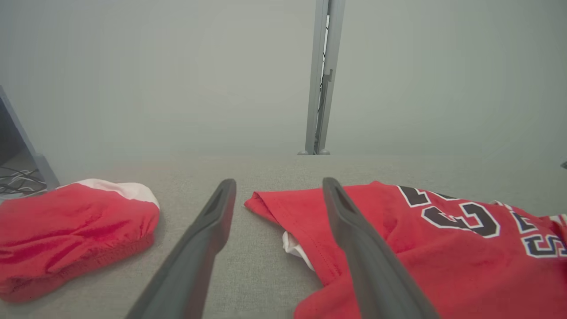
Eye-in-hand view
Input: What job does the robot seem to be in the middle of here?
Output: Handling or folding clothes
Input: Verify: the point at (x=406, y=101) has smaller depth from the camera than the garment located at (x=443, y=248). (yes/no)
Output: No
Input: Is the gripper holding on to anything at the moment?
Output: No, the gripper's jaws are open and don't appear to be holding anything.
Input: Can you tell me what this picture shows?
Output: Two dark gripper fingers reach over a grey surface with red fabric items on it, one of them with white lettering or numbers, in front of a pale wall.
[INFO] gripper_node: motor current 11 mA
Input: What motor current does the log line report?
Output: The log line reports a motor current of 11 mA.
